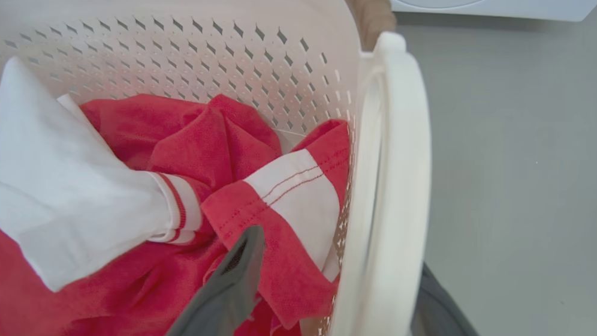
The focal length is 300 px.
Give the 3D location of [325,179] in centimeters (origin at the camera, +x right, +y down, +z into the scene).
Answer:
(1.3, 0.6, 14.5)

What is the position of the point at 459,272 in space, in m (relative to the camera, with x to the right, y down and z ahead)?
(0.122, 0.078, 0.208)

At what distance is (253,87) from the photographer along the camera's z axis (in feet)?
0.690

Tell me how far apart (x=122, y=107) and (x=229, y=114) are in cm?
7.7

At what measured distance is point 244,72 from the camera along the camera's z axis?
0.677 ft

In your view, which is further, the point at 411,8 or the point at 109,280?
the point at 411,8

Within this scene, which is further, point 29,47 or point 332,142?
point 29,47

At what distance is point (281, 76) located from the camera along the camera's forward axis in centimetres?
19.4

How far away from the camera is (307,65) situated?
0.175 metres

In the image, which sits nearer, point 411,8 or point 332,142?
point 332,142

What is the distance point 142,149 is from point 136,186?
0.081m

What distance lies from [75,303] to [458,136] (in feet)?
0.911

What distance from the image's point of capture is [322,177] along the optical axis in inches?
5.73

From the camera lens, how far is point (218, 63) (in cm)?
20.9

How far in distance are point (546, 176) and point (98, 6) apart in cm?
33.4

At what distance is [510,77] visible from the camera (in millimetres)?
257

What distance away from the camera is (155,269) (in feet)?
0.487

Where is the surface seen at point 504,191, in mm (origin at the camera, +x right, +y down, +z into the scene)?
(164, 18, 224)

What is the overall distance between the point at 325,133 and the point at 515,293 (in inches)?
7.25

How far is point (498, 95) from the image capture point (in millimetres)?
254
